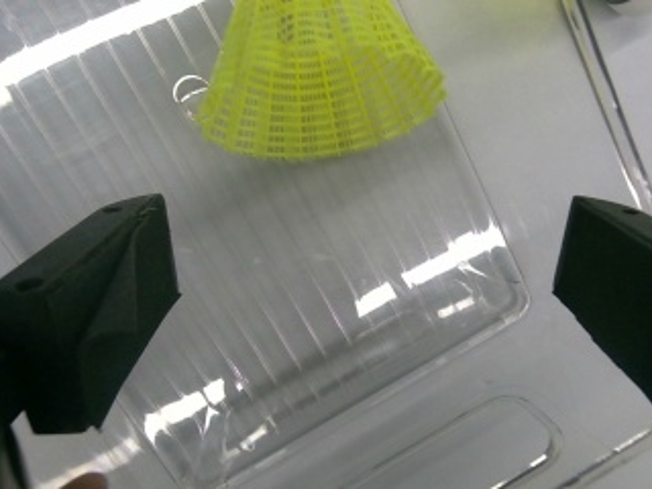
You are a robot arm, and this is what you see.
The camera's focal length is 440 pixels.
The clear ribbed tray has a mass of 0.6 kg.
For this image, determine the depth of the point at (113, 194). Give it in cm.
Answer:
14.7cm
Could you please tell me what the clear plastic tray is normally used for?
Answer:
It is normally used for holding or organising items.
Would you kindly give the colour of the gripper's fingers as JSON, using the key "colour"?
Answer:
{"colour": "black"}
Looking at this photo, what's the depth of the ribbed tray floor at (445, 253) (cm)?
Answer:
16.5cm
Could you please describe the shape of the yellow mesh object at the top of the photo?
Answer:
Flared, like a cone
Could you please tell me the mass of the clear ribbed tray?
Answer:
The clear ribbed tray has a mass of 0.6 kg.
